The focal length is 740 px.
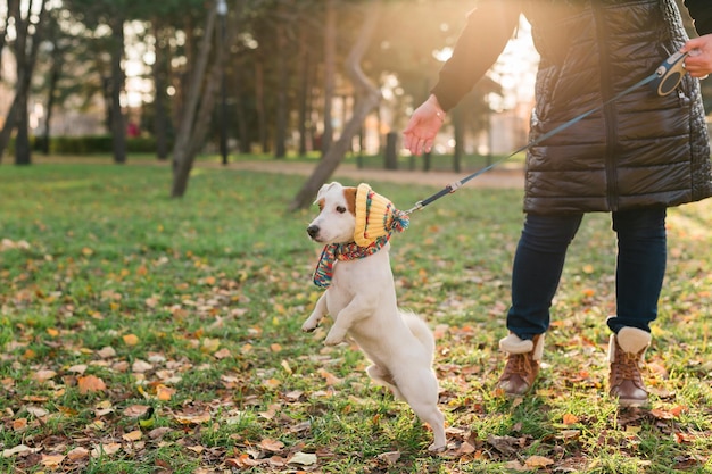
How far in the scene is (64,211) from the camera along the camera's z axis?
33.8ft

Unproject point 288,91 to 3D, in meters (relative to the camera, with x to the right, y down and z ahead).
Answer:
(-3.27, -7.04, 35.94)

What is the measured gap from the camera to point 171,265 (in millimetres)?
6375

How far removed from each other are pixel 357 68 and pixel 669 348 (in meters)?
7.74

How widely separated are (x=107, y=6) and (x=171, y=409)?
19.4 meters

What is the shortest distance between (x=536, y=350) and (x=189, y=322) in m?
2.29

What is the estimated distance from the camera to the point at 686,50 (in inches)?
98.3

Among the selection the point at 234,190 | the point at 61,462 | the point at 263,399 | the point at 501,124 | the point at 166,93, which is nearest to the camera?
the point at 61,462

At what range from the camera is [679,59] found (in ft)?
8.26

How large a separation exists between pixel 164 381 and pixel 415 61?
21.0 meters

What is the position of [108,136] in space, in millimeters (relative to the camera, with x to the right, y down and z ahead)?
(-11812, -4779, 35500)

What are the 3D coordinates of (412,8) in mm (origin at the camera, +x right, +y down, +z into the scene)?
(1328, -5391, 17531)

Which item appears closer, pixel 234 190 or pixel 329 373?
pixel 329 373

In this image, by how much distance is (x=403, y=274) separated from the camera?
599 centimetres

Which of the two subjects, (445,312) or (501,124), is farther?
(501,124)

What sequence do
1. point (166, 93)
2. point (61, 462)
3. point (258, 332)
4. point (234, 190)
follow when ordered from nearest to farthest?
point (61, 462) < point (258, 332) < point (234, 190) < point (166, 93)

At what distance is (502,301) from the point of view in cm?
501

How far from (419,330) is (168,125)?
39039 millimetres

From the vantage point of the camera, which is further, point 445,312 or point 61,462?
point 445,312

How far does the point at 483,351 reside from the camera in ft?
12.5

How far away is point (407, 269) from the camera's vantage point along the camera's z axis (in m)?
6.16

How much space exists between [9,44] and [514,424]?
25.6 meters

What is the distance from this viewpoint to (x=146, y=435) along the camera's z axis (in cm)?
282
